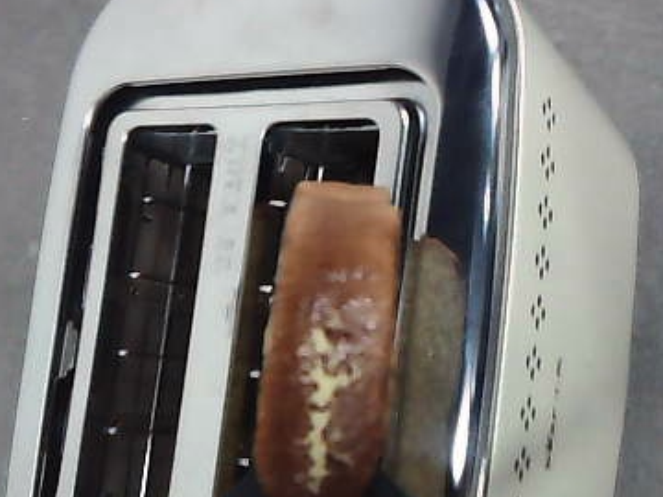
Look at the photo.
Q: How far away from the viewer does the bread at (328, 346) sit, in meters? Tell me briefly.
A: Maybe 0.102 metres.
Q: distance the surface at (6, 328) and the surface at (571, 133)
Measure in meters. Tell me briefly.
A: Close to 0.427 metres.
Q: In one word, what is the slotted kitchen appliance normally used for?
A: Toasting
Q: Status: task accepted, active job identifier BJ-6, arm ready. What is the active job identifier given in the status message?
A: The identifier is BJ-6.
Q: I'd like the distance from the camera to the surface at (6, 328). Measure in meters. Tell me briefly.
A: About 0.556 metres.
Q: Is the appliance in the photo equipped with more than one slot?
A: Yes, the appliance has two slots.
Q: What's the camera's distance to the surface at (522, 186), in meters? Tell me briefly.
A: The camera is 0.213 metres from the surface at (522, 186).
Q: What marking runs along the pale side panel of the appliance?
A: A row of small dark dots arranged in clusters runs along the side panel.
